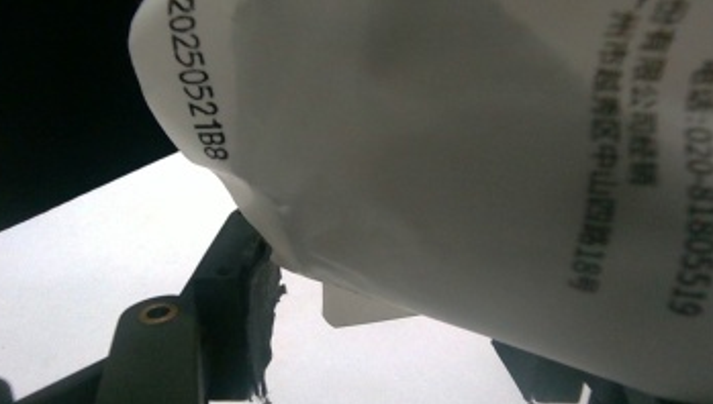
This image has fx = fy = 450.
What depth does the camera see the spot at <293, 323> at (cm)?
24.3
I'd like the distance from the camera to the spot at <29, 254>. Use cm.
29.9
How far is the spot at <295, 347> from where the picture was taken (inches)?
9.0
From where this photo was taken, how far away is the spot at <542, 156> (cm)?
5.2
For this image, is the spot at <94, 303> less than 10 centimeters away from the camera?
Nope
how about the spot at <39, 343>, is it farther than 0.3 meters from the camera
Nope
